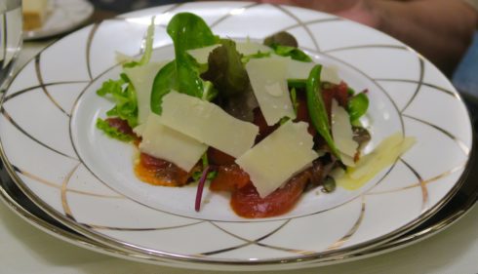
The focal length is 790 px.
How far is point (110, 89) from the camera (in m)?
0.486
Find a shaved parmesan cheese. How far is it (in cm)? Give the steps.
Location: (208, 124)
Endpoints: (163, 103), (253, 144)
Apparent size = √((253 - 163)² + (144 - 103)²) = 99 px
Real size ≈ 5.4 cm
Distance = focal length · real size / apparent size = 790 · 5.4 / 99 = 43.1 cm
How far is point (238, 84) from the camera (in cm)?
44.6
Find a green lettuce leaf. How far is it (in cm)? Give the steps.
Location: (121, 98)
Endpoints: (111, 80), (135, 126)
Apparent size = √((135 - 111)² + (126 - 80)²) = 52 px
Real size ≈ 3.1 cm
Distance = focal length · real size / apparent size = 790 · 3.1 / 52 = 47.1 cm
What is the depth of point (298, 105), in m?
0.454
